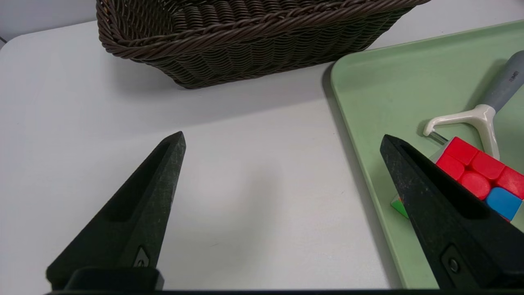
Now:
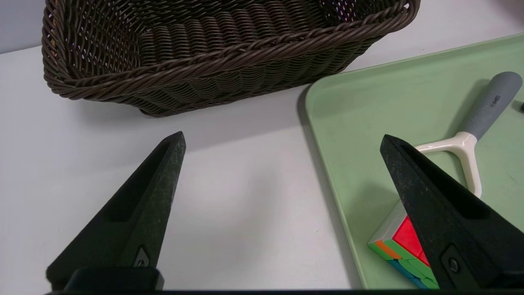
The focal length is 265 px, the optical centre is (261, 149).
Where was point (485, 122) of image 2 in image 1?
[504, 95]
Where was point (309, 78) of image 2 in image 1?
[334, 55]
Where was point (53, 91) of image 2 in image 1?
[107, 50]
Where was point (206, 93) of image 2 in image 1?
[239, 64]
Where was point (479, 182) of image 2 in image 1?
[497, 149]
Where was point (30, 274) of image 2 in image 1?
[74, 225]
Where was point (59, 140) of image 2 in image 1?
[96, 109]
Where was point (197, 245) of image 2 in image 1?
[228, 203]
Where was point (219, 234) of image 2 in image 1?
[250, 193]
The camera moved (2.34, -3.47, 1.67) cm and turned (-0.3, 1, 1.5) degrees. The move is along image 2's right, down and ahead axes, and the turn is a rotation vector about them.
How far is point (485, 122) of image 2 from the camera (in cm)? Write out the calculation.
In image 1: (504, 95)
Lens distortion: small
Without the rotation = (504, 95) rotated by (0.3, -1, -1.5) degrees = (494, 88)
Disparity in y = 88 − 122 = -34 px
Pixels from centre = 88 − 149 = -61 px
Depth = (focal length × move down − pixels from centre × move ahead) ÷ disparity = (265 × (-3.47) − (-61) × 1.67) ÷ (-34) = (-919.55 − (-101.87)) ÷ (-34) = -817.68 ÷ (-34) = 24.0 cm
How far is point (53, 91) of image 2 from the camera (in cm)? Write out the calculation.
In image 1: (107, 50)
Lens distortion: small
Without the rotation = (107, 50) rotated by (0.3, -1, -1.5) degrees = (98, 52)
Disparity in x = 98 − 53 = 45 px
Pixels from centre = 98 − 261 = -163 px
Depth = (focal length × move right − pixels from centre × move ahead) ÷ disparity = (265 × 2.34 − (-163) × 1.67) ÷ 45 = (620.1 − (-272.21)) ÷ 45 = 892.31 ÷ 45 = 19.8 cm
